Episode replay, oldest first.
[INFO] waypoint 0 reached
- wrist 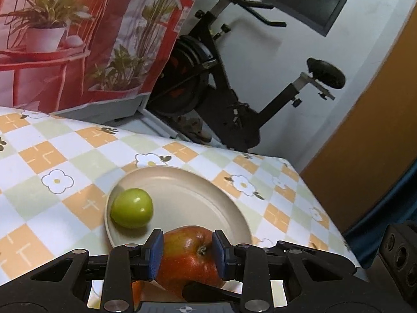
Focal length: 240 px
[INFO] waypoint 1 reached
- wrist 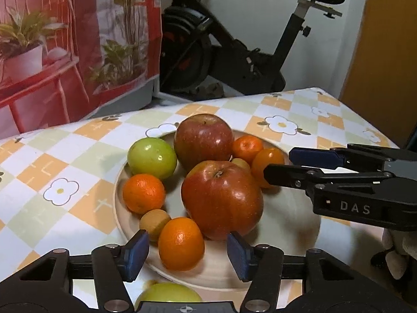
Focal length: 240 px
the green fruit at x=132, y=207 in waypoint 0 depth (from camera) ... 0.253 m
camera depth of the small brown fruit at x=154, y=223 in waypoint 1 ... 0.186 m
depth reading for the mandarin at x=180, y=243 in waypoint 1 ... 0.168 m
